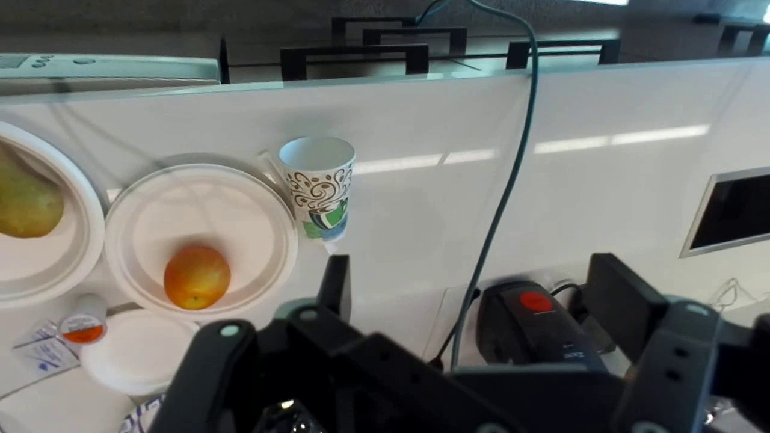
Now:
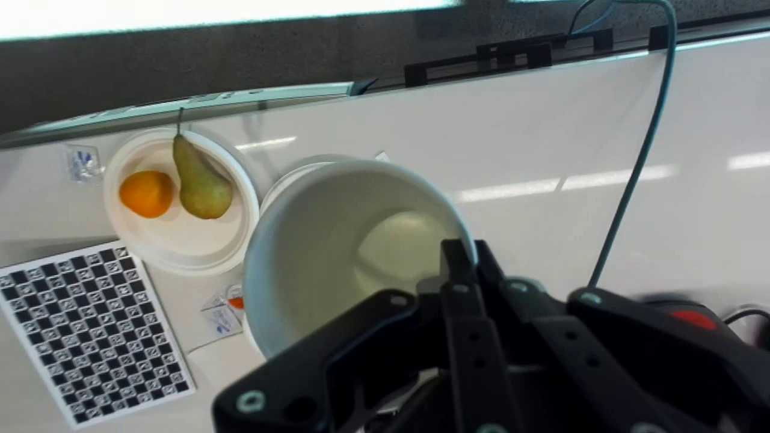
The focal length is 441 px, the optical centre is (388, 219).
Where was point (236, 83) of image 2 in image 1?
[9, 19]
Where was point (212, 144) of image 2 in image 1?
[28, 135]
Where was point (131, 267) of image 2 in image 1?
out of view
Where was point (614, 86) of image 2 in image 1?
[490, 100]
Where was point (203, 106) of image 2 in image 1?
[3, 81]
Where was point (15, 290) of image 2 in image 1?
out of view
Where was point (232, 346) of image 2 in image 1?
[64, 385]
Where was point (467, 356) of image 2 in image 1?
on the gripper
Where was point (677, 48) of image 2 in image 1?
[540, 74]
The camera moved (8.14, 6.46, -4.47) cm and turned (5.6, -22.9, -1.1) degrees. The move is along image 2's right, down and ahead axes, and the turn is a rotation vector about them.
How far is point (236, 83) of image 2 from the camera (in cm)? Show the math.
Match in image 1: (9, 19)
Lens distortion: small
Without the rotation = (9, 19) rotated by (-5.6, 22.9, 1.1) degrees = (256, 99)
Disparity in x = 256 - 236 = 20 px
Pixels from centre = 256 - 388 = -132 px
Depth = (focal length · move right - pixels from centre · move ahead) / disparity = (441 · 8.14 - (-132) · (-4.47)) / 20 = (3589.74 - 590.04) / 20 = 2999.7 / 20 = 150.0 cm
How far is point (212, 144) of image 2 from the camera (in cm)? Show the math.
Match in image 1: (28, 135)
Lens distortion: small
Without the rotation = (28, 135) rotated by (-5.6, 22.9, 1.1) degrees = (262, 187)
Disparity in x = 262 - 212 = 50 px
Pixels from centre = 262 - 388 = -126 px
Depth = (focal length · move right - pixels from centre · move ahead) / disparity = (441 · 8.14 - (-126) · (-4.47)) / 50 = (3589.74 - 563.22) / 50 = 3026.52 / 50 = 60.5 cm
